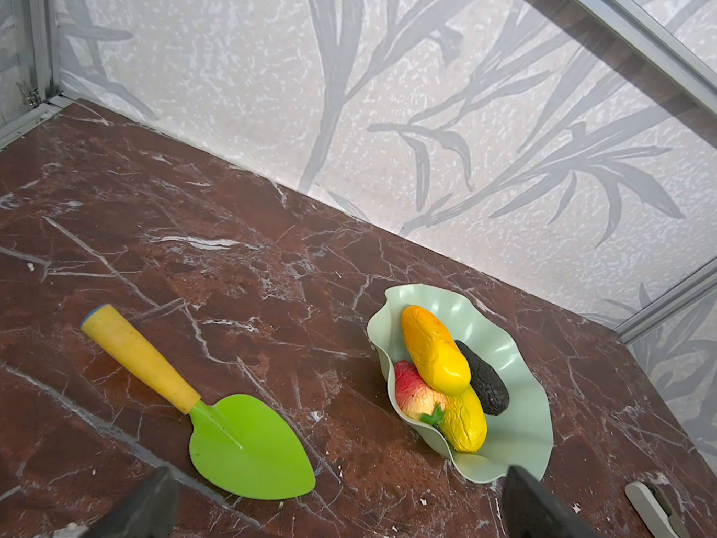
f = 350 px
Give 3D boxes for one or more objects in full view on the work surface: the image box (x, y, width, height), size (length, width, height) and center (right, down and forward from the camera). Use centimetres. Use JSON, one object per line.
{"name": "green garden trowel", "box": [81, 305, 234, 195], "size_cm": [20.6, 6.3, 3.9], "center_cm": [-12.1, 10.0, 26.7]}

